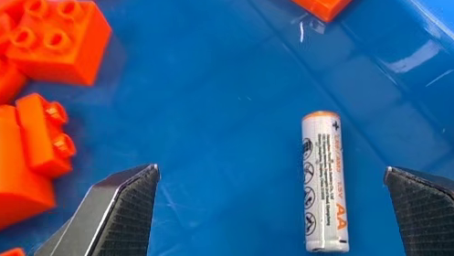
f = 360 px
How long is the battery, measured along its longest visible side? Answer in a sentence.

Judging from the image, the battery is about 5.0 cm long.

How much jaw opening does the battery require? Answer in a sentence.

Measured across, the battery comes to 1.3 cm.

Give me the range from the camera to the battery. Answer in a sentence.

The depth at the battery is 12.2 cm.

